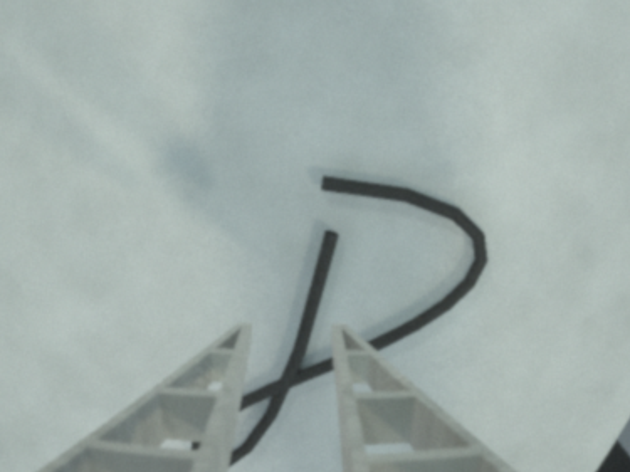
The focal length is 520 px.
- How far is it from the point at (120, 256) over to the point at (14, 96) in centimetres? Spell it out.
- Eight centimetres.
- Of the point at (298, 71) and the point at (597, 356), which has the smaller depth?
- The point at (298, 71).
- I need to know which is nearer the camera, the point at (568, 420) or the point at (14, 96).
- The point at (14, 96).
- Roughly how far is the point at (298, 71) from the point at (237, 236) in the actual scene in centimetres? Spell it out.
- Seven centimetres.
